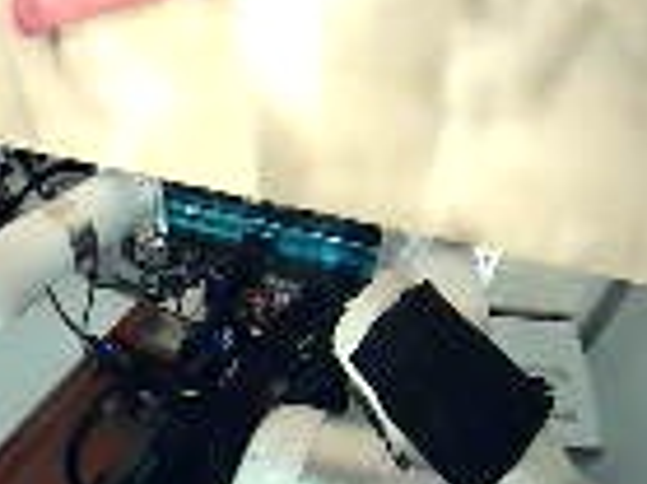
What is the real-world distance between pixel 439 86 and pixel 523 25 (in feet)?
0.290

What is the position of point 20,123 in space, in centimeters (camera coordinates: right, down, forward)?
(-50.2, -19.2, 42.5)

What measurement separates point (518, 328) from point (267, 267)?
1.127 m

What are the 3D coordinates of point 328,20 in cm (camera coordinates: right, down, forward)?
(1.2, -19.0, 27.2)

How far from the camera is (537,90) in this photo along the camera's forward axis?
0.266 m

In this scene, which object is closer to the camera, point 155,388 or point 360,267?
point 155,388

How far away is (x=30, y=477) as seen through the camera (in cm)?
91.8

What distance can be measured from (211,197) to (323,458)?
0.363m

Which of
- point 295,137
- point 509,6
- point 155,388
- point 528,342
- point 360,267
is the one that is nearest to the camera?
point 509,6

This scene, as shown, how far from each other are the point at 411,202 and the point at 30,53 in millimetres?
554

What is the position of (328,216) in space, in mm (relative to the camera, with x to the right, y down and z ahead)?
(7, -31, 440)

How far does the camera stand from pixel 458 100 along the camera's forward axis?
0.288 metres

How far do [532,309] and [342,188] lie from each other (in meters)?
1.279

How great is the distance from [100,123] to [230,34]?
235 millimetres

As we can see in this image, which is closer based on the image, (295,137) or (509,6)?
(509,6)

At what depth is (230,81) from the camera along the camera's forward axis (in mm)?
323

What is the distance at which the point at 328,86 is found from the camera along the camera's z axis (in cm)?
30.6

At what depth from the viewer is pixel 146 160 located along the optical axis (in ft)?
1.332

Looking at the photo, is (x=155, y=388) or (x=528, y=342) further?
(x=528, y=342)

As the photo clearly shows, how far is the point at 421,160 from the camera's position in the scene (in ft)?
1.071

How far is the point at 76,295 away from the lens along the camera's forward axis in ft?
5.414

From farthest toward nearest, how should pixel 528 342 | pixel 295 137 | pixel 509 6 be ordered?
pixel 528 342, pixel 295 137, pixel 509 6

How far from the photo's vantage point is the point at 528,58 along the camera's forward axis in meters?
0.253
